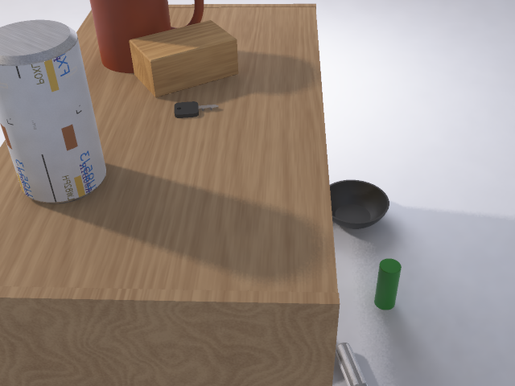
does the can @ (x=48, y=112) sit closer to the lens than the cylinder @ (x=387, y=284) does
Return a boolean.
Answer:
true
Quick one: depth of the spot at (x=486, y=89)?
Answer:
1214 millimetres
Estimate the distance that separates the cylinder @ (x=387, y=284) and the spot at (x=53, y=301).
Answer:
459 millimetres
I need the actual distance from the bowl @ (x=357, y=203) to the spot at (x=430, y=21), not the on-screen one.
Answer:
741 millimetres
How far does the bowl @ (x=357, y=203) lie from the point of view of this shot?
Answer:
937 millimetres
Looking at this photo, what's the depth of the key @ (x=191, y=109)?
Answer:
566 millimetres
